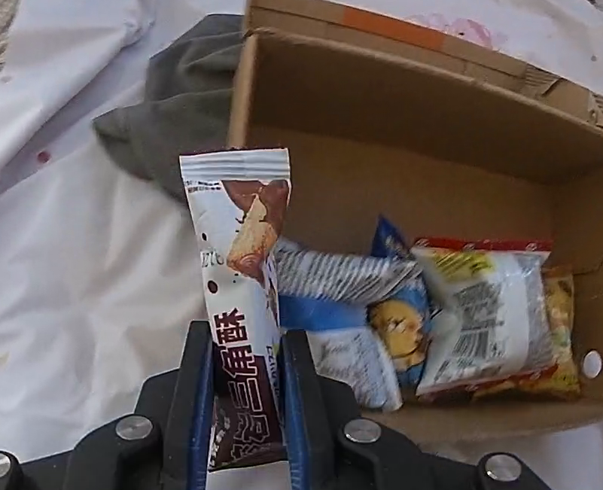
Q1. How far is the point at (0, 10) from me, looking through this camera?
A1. 33.4 cm.

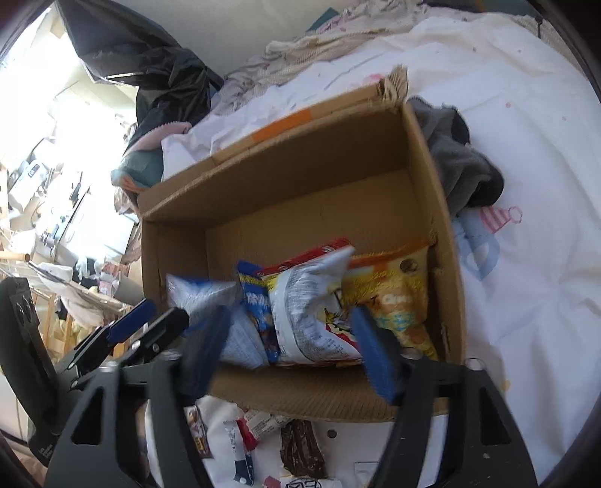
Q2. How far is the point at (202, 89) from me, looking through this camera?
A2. 64.1 cm.

